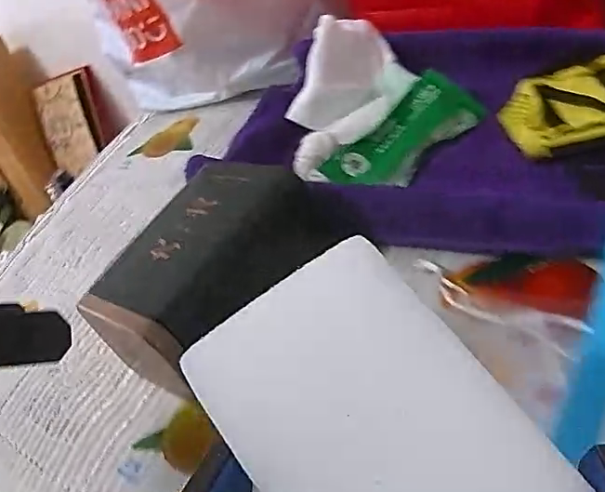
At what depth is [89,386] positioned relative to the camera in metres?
0.338

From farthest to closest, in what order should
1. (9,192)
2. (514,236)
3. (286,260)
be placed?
(9,192) > (286,260) > (514,236)

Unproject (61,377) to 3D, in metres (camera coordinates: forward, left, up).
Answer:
(0.356, 0.165, -0.083)

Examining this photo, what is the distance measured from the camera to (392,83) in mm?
406

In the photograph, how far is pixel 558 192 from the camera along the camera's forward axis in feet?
0.992

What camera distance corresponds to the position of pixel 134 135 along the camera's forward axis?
60.4 cm

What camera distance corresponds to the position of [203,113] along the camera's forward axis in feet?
1.855

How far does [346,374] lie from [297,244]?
0.209m

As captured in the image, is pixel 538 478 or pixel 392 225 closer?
pixel 538 478

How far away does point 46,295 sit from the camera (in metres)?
0.440

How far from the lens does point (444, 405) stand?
0.330 ft

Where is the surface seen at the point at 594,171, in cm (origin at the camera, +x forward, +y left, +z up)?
(30.4, -16.9, 4.7)

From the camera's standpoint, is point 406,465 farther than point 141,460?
No

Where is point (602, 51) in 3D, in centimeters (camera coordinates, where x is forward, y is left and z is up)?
(37.0, -21.7, 15.2)

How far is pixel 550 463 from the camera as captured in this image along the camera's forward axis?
9.0 cm

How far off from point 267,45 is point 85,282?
261mm

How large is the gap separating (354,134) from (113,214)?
23.3cm

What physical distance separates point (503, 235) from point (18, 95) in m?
0.964

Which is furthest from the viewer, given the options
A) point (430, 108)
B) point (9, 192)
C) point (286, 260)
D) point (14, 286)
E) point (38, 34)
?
point (9, 192)

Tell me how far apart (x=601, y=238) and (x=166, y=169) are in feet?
1.239

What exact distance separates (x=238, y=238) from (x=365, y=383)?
0.187 m

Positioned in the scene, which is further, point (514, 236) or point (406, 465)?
point (514, 236)

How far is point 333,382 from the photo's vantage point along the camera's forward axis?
10.7 cm
